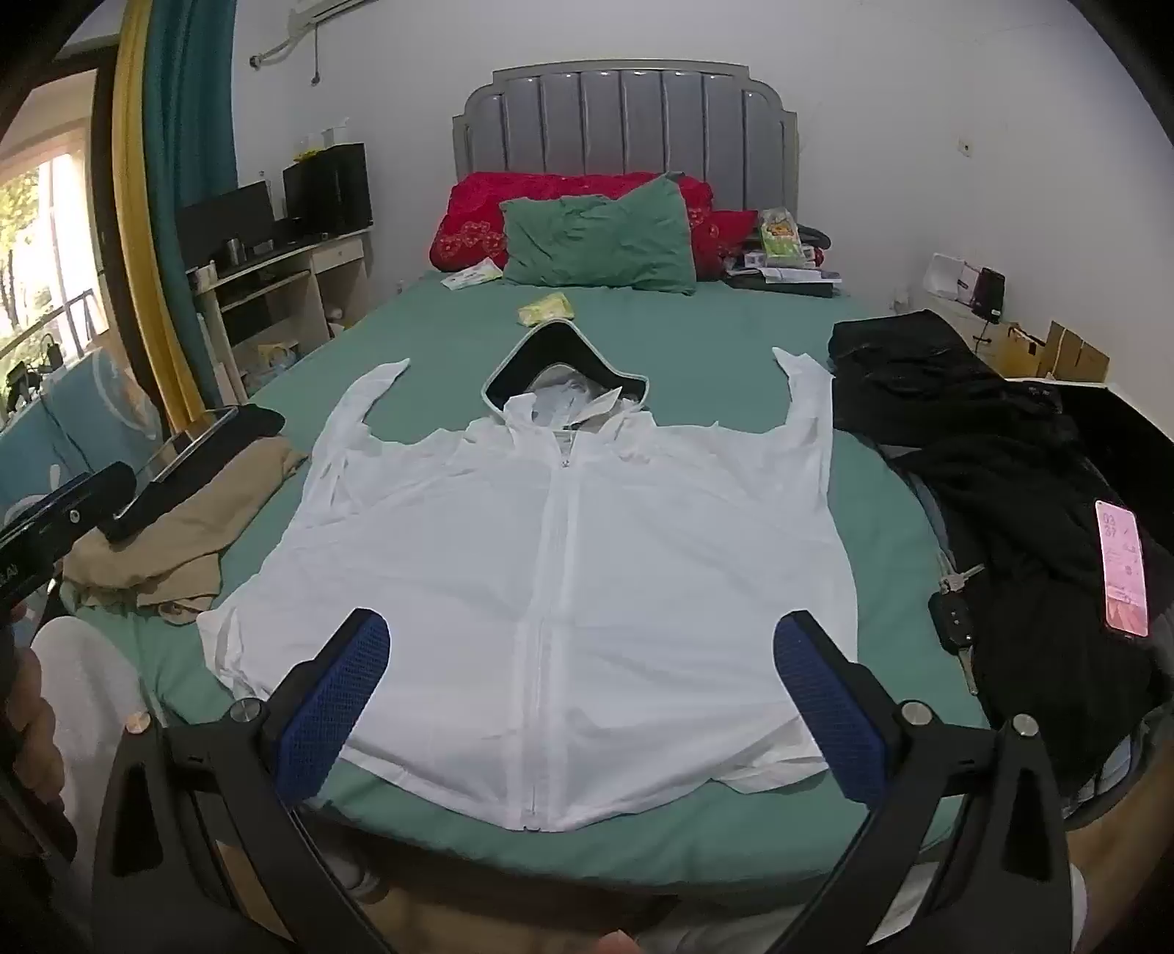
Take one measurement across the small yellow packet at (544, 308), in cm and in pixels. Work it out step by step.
Actual size ≈ 11.8 cm
Endpoints: (518, 314), (571, 304)
Apparent size = √((571 − 518)² + (314 − 304)²) = 54 px
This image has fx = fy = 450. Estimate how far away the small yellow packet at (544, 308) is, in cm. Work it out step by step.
Depth = focal length × actual size ÷ apparent size = 450 × 11.8 ÷ 54 = 98.3 cm
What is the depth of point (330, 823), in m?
0.205
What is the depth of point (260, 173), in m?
1.380
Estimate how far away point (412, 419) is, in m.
0.633
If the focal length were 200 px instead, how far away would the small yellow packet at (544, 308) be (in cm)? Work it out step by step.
Depth = focal length × actual size ÷ apparent size = 200 × 11.8 ÷ 54 = 43.7 cm
